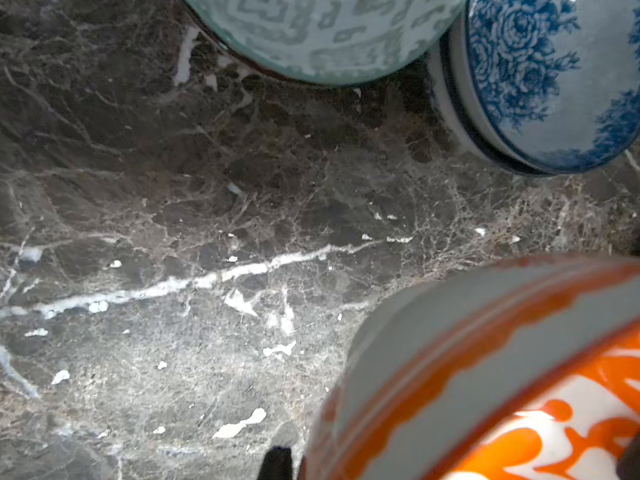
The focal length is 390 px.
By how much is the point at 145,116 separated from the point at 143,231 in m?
0.05

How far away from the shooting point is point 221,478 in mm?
214

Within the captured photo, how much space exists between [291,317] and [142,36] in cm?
14.6

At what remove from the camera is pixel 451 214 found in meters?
0.24

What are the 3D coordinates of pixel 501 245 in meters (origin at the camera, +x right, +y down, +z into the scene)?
(0.117, 0.003, 0.258)

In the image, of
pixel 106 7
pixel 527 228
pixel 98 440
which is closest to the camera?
pixel 106 7

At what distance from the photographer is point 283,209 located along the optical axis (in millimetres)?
205

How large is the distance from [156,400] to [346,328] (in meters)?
0.11

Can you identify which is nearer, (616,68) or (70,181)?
(70,181)

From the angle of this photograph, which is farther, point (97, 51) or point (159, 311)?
point (159, 311)

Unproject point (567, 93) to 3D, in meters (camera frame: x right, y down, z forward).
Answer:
(0.128, -0.071, 0.208)

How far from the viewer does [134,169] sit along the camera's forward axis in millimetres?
178

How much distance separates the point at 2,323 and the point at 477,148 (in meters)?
0.22

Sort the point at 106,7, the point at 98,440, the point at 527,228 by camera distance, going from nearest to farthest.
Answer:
1. the point at 106,7
2. the point at 98,440
3. the point at 527,228

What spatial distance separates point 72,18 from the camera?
0.533 feet

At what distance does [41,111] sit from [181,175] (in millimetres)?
61

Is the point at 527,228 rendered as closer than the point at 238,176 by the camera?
No

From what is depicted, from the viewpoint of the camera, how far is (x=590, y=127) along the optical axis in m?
0.19

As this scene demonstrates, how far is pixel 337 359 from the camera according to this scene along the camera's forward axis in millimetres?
229

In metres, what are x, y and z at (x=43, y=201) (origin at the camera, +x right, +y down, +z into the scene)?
(-0.121, -0.016, 0.168)

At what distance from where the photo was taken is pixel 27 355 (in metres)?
0.17

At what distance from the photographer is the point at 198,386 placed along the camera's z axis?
203mm

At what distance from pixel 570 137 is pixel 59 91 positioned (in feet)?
0.77
